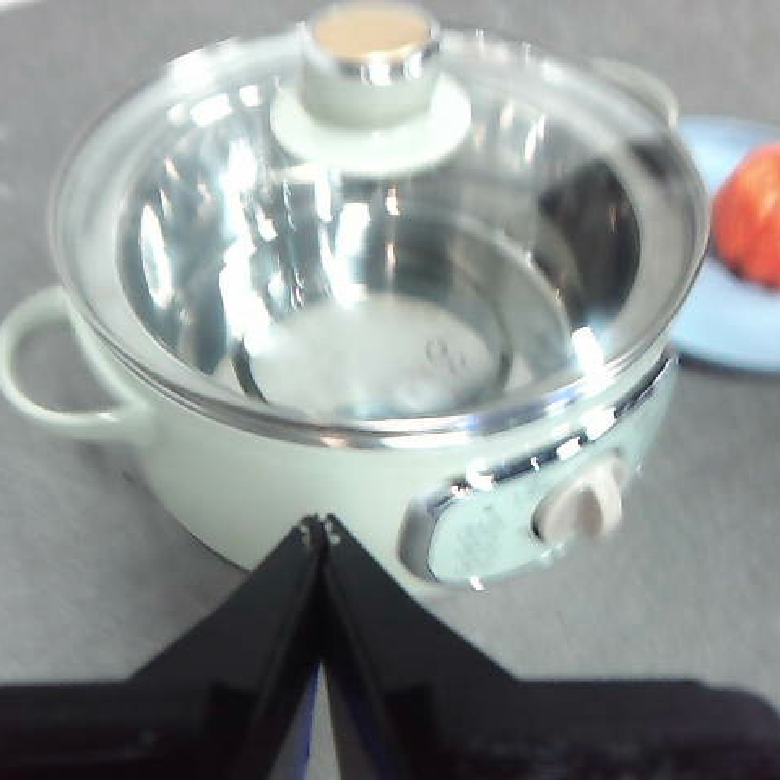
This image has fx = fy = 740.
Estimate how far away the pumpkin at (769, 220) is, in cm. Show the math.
Actual span ≈ 7.7 cm
Endpoints: (769, 145), (769, 285)
Span in the image = 285 - 145 = 140 px
Distance from the camera = focal length × actual span / span in the image = 740 × 7.7 / 140 = 40.7 cm
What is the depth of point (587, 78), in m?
0.321
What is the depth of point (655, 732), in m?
0.052
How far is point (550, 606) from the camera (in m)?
0.326
